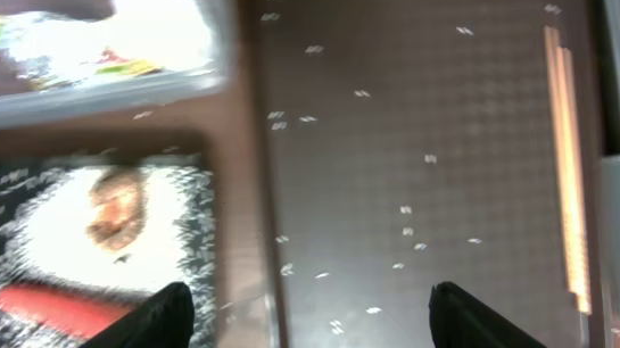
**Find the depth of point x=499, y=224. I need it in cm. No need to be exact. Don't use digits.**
thirty-three centimetres

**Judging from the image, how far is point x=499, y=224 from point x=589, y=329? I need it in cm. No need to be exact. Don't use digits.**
thirteen centimetres

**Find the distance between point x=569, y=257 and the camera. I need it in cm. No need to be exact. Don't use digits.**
thirty-three centimetres

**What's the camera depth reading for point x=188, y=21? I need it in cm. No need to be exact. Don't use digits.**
twenty-eight centimetres

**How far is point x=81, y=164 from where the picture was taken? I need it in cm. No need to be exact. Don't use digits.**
thirty centimetres

